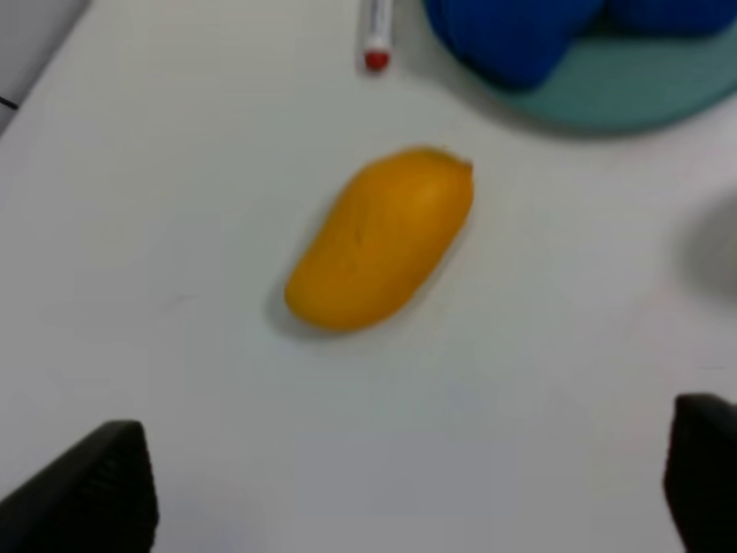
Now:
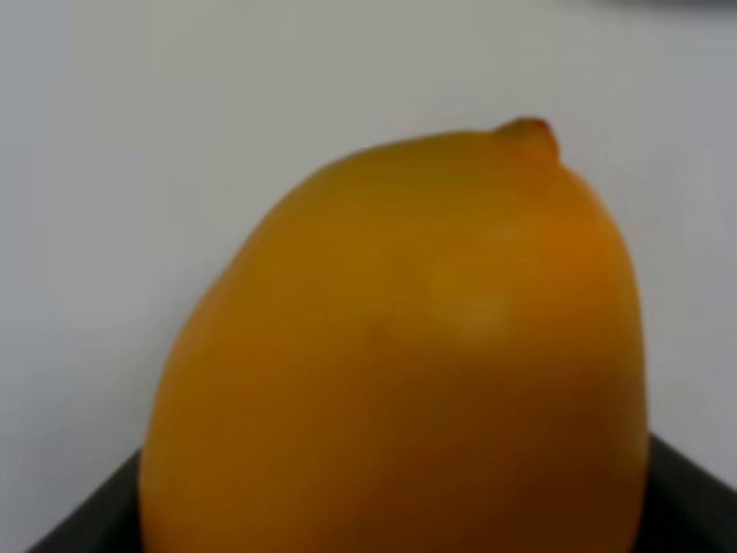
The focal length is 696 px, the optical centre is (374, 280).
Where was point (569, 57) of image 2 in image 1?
[492, 136]
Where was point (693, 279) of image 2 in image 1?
[517, 232]
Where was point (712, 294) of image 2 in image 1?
[522, 240]
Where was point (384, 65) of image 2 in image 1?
[426, 119]
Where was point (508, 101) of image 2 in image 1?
[467, 146]
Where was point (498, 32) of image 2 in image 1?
[470, 120]
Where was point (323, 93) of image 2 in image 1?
[400, 122]
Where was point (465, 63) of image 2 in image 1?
[455, 127]
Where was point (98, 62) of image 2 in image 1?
[320, 86]
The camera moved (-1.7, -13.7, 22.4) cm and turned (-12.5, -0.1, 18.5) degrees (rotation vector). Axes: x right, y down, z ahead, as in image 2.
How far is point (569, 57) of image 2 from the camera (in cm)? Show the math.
In image 1: (492, 136)
Lens distortion: small
Corrected for the turn = (492, 136) rotated by (12.5, 0.1, -18.5) degrees = (421, -64)
Disparity in x = 421 − 569 = -148 px
Pixels from centre = 421 − 374 = 47 px
Depth = (focal length × move right − pixels from centre × move ahead) / disparity = (696 × (-1.7) − 47 × 22.4) / (-148) = (-1183.2 − 1052.8) / (-148) = -2236 / (-148) = 15.1 cm
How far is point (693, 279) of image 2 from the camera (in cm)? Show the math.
In image 1: (517, 232)
Lens distortion: small
Corrected for the turn = (517, 232) rotated by (12.5, 0.1, -18.5) degrees = (476, 31)
Disparity in y = 31 − 279 = -248 px
Pixels from centre = 31 − 280 = -249 px
Depth = (focal length × move down − pixels from centre × move ahead) / disparity = (696 × (-13.7) − (-249) × 22.4) / (-248) = (-9535.2 − (-5577.6)) / (-248) = -3957.6 / (-248) = 16.0 cm
